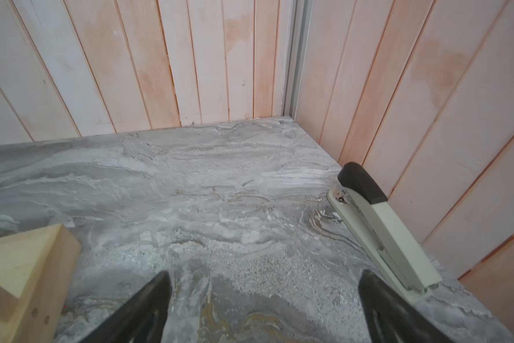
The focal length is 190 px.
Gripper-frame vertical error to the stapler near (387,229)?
down: 5.6 centimetres
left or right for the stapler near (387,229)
right
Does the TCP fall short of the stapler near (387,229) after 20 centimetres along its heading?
no
